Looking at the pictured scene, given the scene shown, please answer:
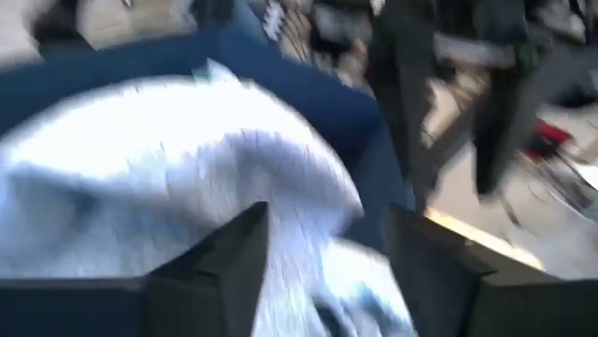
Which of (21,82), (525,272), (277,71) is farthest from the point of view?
(277,71)

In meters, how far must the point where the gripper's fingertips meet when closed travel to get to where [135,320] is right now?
0.08

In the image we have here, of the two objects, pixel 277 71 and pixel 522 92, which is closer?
pixel 522 92

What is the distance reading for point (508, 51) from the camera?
6.03 inches

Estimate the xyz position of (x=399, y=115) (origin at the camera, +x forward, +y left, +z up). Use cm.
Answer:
(15.9, -5.3, 2.8)

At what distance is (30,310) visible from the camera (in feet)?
0.11

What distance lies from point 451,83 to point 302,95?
262mm

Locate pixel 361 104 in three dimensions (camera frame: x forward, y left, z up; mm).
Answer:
(402, -84, 86)

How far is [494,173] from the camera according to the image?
15.9 cm

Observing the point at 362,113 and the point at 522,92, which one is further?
the point at 362,113

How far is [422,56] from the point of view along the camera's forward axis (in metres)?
0.15

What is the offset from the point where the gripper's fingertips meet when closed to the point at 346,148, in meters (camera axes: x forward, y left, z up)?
(0.328, -0.059, 0.049)

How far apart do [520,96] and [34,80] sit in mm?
335

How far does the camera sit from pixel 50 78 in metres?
0.25

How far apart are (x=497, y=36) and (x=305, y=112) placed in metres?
0.28

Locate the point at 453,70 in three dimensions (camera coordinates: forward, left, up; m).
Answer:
(0.157, -0.081, 0.051)

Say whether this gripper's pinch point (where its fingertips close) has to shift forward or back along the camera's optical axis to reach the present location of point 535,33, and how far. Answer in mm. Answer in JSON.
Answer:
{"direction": "forward", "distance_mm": 42}

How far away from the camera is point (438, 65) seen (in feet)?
0.51

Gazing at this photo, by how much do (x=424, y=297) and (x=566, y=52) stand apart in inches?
5.91

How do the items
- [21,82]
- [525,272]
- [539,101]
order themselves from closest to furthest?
1. [525,272]
2. [539,101]
3. [21,82]

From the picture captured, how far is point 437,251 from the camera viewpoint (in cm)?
7.2

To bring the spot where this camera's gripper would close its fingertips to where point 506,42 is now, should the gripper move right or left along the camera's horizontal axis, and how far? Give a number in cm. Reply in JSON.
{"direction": "right", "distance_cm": 9.4}

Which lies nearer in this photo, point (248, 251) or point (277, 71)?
point (248, 251)

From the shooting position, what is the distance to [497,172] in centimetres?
15.9

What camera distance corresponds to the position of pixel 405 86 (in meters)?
0.16

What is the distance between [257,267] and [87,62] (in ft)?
0.91
